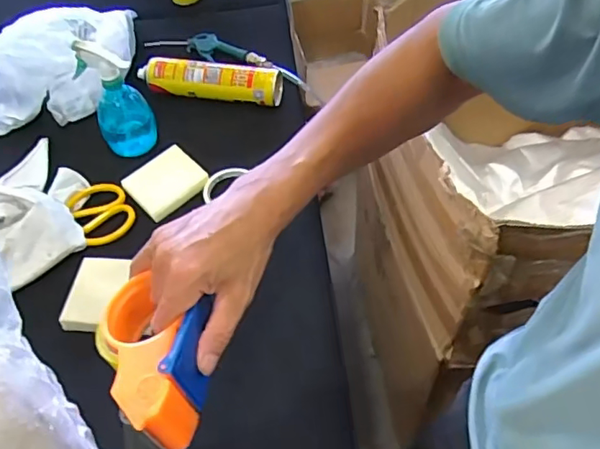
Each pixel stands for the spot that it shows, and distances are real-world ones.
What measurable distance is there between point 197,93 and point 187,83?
0.090 ft

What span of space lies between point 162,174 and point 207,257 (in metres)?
0.450

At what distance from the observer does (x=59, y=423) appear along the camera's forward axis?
248 millimetres

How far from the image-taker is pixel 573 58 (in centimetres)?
33.0

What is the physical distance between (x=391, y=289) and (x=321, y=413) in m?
0.534

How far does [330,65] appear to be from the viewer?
1.933 meters

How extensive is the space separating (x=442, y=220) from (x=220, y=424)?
1.284 feet

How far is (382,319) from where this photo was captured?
4.080 feet

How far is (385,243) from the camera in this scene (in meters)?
1.082

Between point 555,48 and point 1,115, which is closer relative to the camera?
point 555,48

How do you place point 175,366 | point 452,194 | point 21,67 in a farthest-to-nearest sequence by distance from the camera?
point 21,67, point 452,194, point 175,366

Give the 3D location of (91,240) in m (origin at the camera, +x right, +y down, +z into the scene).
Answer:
(-0.308, 0.023, 0.800)

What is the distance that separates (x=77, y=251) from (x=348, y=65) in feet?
4.541

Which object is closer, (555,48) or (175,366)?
(555,48)

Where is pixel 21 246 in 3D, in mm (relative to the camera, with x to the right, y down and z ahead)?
(-393, 31, 762)

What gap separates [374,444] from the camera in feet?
4.546

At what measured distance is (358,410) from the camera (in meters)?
1.428

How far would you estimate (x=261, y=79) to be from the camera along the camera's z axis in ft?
3.082

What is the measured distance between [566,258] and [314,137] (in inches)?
16.35

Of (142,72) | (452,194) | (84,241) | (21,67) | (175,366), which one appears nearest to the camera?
(175,366)

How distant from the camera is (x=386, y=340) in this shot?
1231 millimetres

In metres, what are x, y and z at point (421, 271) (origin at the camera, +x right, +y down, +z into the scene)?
(0.198, 0.075, 0.895)

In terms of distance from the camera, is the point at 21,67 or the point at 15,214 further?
the point at 21,67
